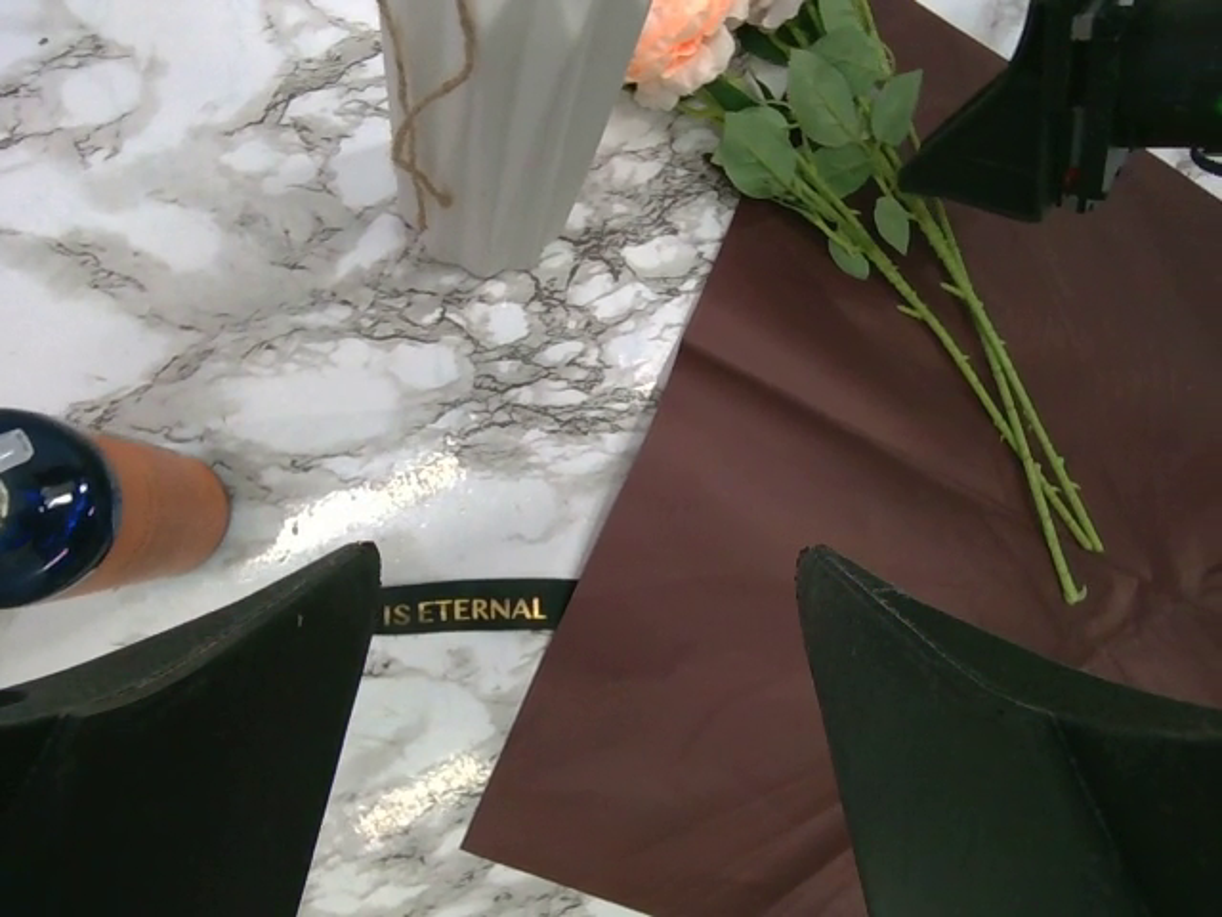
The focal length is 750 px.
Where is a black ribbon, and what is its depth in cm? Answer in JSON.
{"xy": [455, 606], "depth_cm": 35.8}
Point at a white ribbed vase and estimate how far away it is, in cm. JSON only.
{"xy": [506, 144], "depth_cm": 24.0}
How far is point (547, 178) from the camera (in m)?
0.27
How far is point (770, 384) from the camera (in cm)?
40.3
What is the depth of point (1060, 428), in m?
0.45
